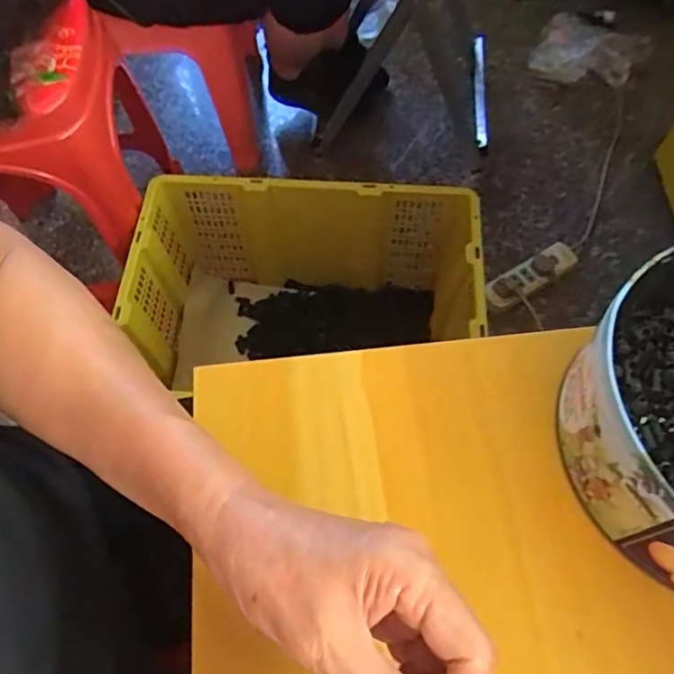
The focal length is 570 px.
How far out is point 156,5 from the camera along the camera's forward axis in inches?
33.38

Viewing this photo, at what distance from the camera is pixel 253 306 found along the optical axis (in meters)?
1.004

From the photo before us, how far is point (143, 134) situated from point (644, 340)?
91.0cm

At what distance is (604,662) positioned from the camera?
289 millimetres

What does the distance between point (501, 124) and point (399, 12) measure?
30.5 centimetres

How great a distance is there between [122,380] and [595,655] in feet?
0.935

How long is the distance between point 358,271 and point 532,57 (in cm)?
66.5

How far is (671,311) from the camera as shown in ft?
1.211

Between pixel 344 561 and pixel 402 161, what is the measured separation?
1.064m

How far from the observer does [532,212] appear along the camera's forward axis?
3.599 ft

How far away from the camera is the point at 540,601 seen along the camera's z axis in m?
0.307

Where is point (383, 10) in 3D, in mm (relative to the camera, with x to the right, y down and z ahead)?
(99, -690, 1225)

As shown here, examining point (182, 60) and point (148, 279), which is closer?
point (148, 279)

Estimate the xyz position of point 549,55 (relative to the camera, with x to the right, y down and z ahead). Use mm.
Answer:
(437, -577, 1182)

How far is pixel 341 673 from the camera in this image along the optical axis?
20.7 centimetres

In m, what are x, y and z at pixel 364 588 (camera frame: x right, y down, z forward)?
(0.011, 0.098, 0.218)

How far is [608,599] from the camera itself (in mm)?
303

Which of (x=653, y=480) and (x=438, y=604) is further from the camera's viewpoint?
(x=653, y=480)

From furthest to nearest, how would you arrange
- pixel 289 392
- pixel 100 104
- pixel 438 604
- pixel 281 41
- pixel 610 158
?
pixel 610 158 > pixel 281 41 > pixel 100 104 > pixel 289 392 > pixel 438 604

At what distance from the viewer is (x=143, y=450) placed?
0.263 m

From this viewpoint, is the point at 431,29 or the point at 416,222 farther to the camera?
the point at 431,29

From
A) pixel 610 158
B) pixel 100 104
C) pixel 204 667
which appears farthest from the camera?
pixel 610 158

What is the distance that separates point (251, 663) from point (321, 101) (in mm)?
1263
